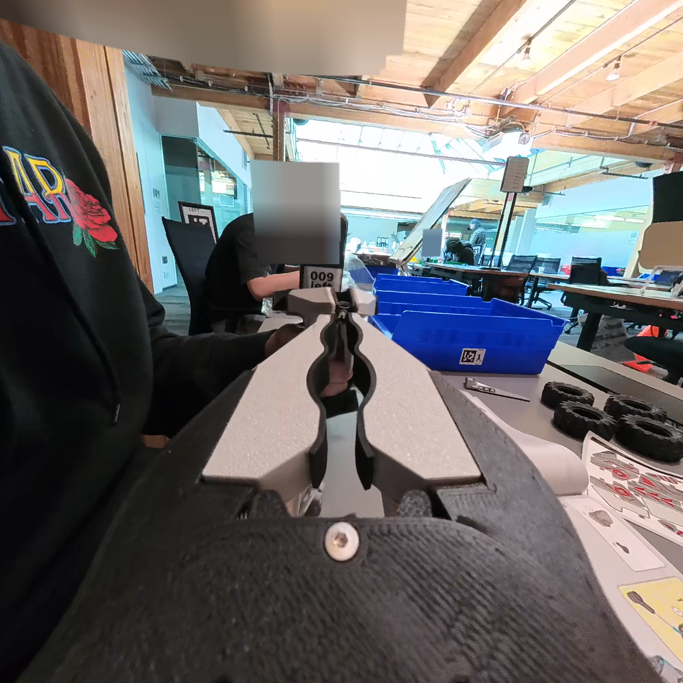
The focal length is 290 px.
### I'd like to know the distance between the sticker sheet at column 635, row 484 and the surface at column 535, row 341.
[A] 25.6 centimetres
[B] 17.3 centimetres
A

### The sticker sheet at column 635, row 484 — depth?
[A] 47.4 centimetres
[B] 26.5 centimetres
B

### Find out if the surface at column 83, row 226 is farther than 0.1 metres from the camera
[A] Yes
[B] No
A

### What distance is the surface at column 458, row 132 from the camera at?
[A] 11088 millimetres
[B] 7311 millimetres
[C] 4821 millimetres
C

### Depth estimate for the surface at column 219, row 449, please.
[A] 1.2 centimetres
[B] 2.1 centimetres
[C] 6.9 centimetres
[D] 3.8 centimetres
C

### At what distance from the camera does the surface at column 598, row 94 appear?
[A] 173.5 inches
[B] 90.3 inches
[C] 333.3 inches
A

